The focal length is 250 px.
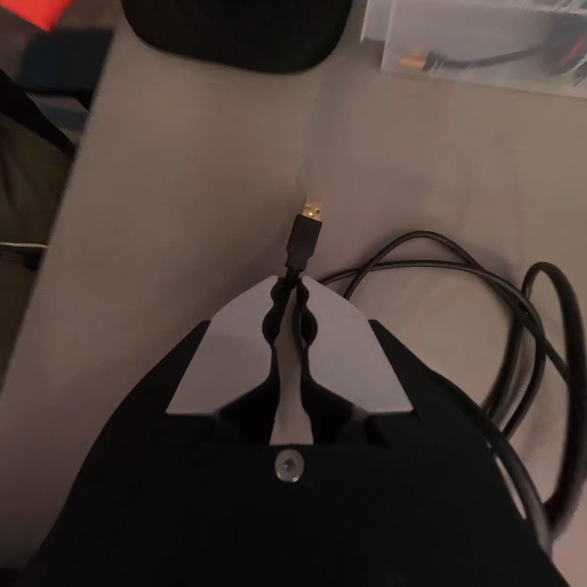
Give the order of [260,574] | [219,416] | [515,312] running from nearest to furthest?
[260,574] < [219,416] < [515,312]

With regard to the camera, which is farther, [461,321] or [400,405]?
[461,321]

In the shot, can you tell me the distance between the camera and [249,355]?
8.1 centimetres

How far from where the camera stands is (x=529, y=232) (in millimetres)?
173

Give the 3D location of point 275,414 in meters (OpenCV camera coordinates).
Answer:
(-0.012, 0.085, 0.174)

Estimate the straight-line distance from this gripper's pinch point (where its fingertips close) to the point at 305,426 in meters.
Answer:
0.103

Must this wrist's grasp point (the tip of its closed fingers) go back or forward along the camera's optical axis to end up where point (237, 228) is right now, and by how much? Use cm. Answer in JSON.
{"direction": "forward", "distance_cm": 4.3}

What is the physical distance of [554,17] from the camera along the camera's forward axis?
0.448 feet

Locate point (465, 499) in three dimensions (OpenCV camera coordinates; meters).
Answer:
(0.034, 0.041, 0.049)

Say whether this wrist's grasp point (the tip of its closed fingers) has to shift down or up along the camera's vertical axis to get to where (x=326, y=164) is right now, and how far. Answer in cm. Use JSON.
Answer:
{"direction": "up", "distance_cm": 9.2}

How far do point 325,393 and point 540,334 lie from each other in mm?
168

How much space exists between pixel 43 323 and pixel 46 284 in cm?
3.0

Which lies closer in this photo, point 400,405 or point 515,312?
point 400,405

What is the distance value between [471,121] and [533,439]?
225 millimetres

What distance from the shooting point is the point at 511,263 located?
6.76 inches

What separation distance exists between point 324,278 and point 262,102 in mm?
151

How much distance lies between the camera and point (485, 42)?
15.6 centimetres

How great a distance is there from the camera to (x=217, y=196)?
19.2 centimetres

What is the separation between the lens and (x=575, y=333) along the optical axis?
5.00 inches

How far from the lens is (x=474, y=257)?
174mm

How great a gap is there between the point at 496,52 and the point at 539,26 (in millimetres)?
22

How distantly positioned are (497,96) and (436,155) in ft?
0.210

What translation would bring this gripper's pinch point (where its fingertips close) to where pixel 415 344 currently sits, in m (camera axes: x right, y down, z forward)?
(0.087, 0.042, 0.026)

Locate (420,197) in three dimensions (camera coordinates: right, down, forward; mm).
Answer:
(93, -71, 181)

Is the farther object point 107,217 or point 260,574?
point 107,217

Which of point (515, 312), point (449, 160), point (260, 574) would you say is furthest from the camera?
point (449, 160)

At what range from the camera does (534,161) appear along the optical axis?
0.177 m
